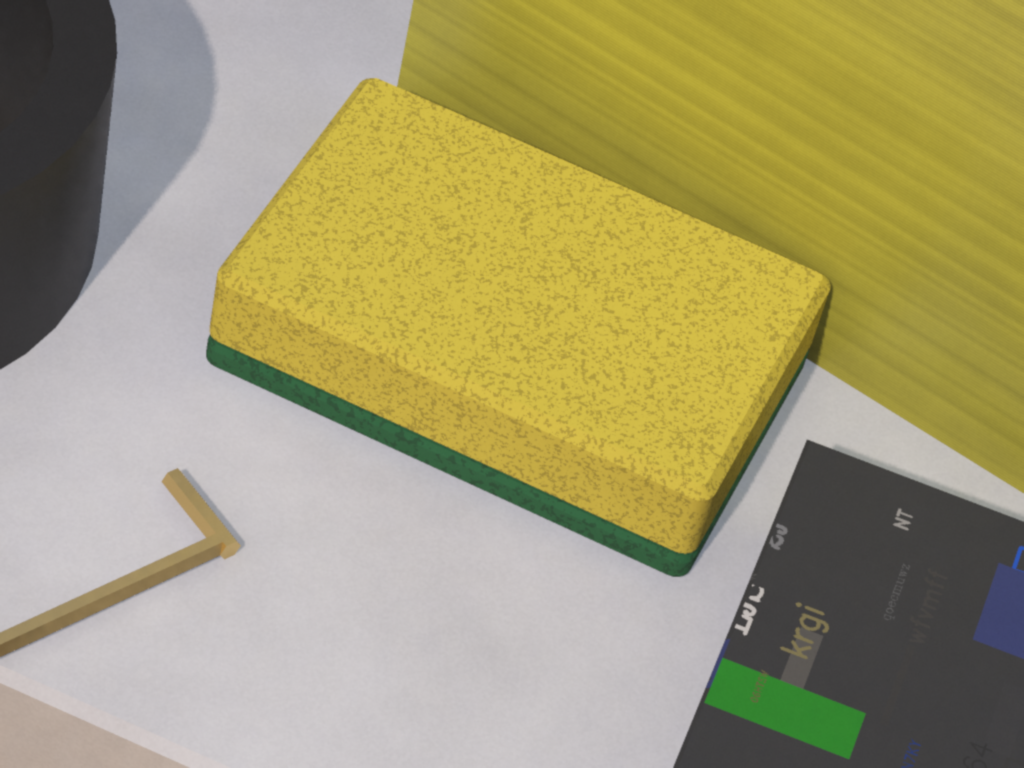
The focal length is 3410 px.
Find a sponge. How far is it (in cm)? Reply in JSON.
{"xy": [517, 323], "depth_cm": 62.0}
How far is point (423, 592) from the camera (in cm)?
60.8
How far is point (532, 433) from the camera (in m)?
0.608
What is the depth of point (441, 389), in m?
0.611
